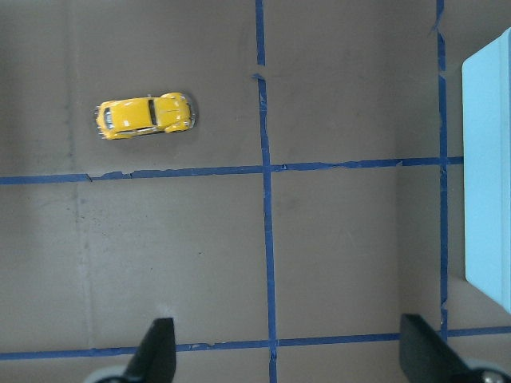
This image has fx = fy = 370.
[request] In the real world, how wide is the car at column 142, row 116 (m)?
[reply] Best guess: 0.045 metres.
[request] From the image, estimate how long the car at column 142, row 116 really is. In m, please.
[reply] About 0.125 metres.
